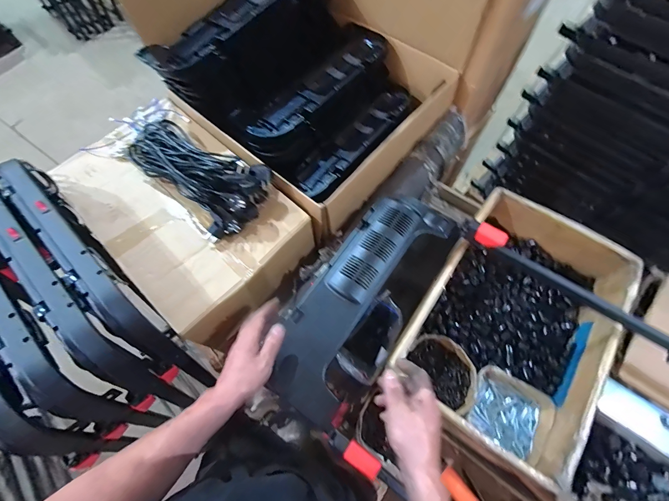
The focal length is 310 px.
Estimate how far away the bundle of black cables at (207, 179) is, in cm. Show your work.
Opposite edges: (150, 122), (256, 217)
Real span ~ 30.9 cm
Apparent span = sqrt((256 - 150)**2 + (217 - 122)**2) = 142 px
Depth = focal length * real span / apparent span = 310 * 30.9 / 142 = 67.5 cm
